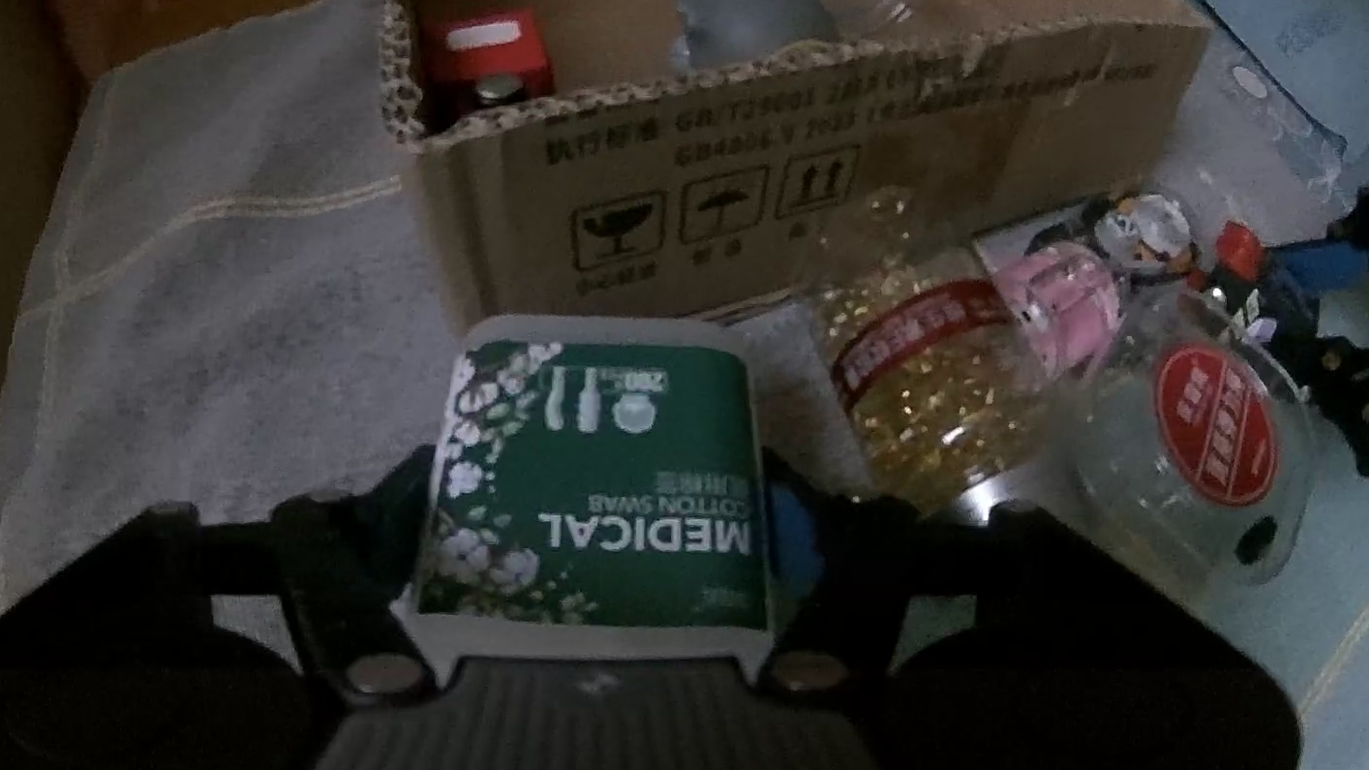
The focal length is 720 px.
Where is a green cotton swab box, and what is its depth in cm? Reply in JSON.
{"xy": [605, 492], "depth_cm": 11.4}
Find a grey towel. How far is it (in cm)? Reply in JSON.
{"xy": [217, 259], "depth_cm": 20.2}
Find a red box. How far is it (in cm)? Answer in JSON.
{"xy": [489, 51], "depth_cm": 16.1}
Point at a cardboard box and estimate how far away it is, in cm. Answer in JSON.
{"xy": [799, 180], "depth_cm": 15.6}
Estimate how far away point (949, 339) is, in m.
0.136
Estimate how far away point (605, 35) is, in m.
0.260
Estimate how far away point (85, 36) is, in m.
0.466
